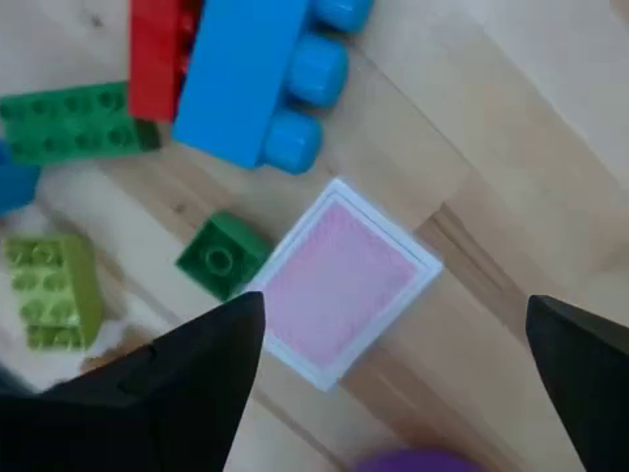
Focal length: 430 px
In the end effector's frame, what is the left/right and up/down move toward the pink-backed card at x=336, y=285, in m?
left: 0.021, then down: 0.038

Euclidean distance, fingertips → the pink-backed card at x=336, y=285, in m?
0.100

